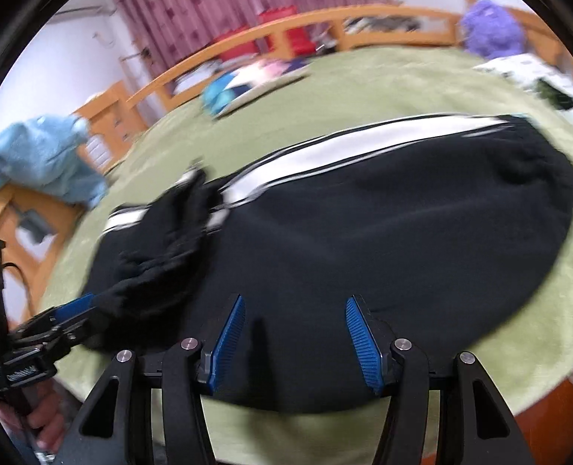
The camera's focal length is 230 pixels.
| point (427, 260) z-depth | 13.1 cm |
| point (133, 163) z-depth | 68.1 cm |
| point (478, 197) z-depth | 13.3 cm |
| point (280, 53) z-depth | 78.6 cm |
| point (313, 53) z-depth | 136.6 cm |
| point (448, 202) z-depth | 14.5 cm |
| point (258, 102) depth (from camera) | 54.6 cm |
